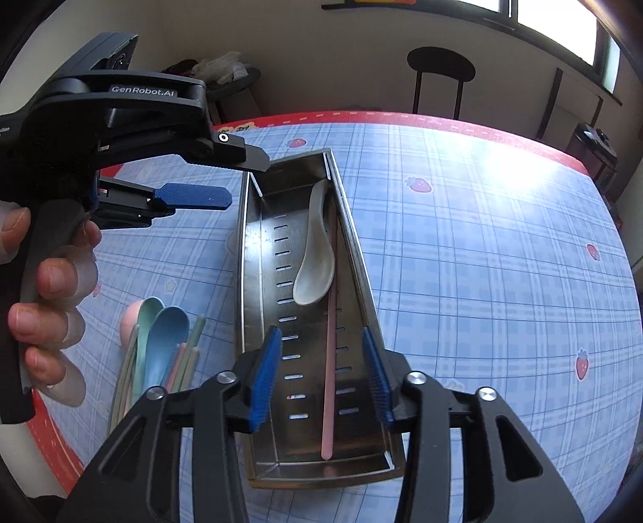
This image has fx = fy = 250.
Query: How far does the surface at column 455, row 174 lie from the point of view of this shot? Use cm. Format: JSON
Result: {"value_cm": 25.4}
Query: Which is nearer to us in this shot, the surface at column 418, row 269 or the surface at column 469, row 112? Format: JSON
Result: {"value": "surface at column 418, row 269"}
Query: Depth reading at the surface at column 396, row 227? Use cm. Format: JSON
Result: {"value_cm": 23.0}
Query: Is the surface at column 420, row 245 or the surface at column 168, row 130 the nearer one? Format: JSON
Result: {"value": "surface at column 168, row 130"}
